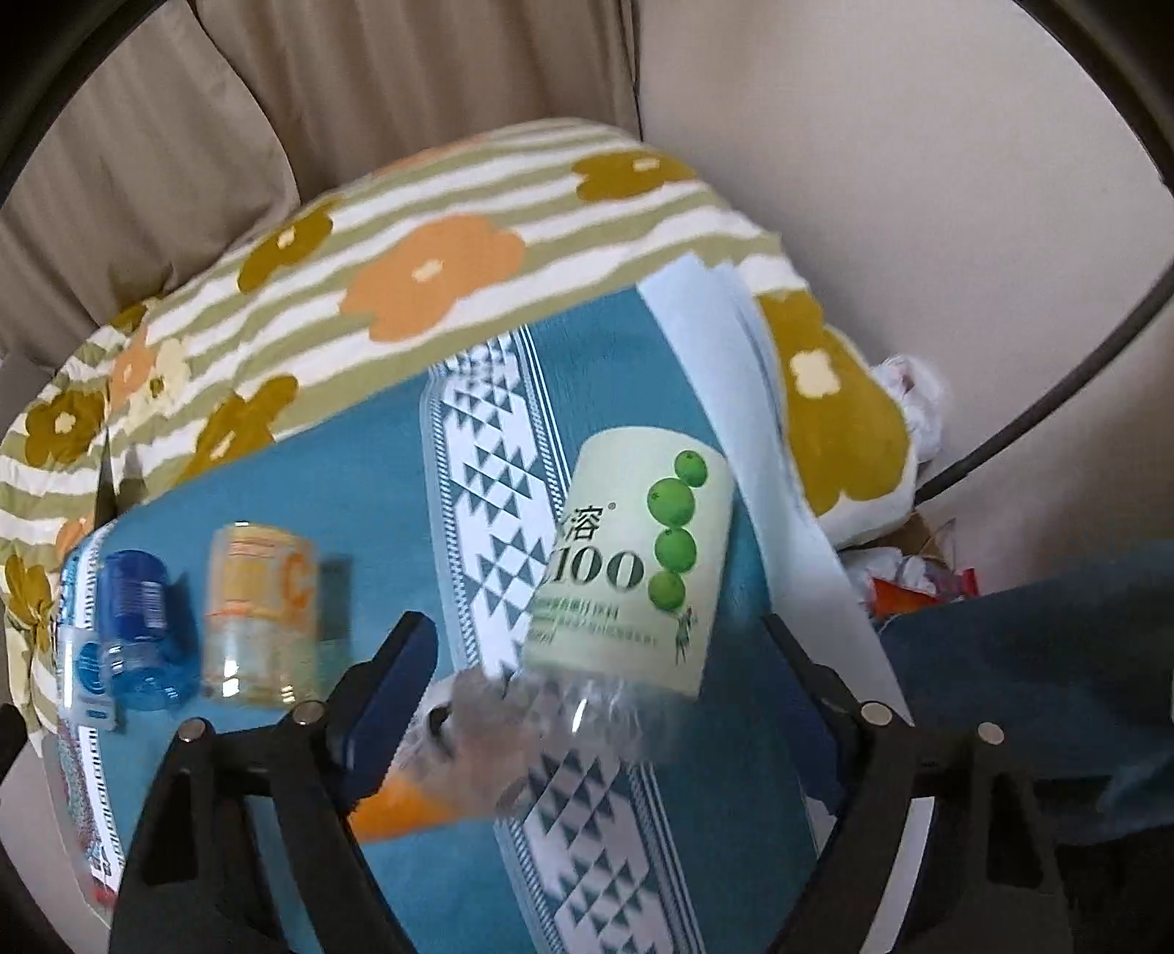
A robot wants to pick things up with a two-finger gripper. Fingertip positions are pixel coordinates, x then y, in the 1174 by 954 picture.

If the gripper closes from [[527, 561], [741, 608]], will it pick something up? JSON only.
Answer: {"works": true}

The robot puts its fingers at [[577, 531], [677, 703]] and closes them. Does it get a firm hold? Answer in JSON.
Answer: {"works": false, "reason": "too_narrow"}

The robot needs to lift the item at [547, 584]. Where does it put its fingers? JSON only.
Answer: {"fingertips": [[519, 576], [739, 632]]}

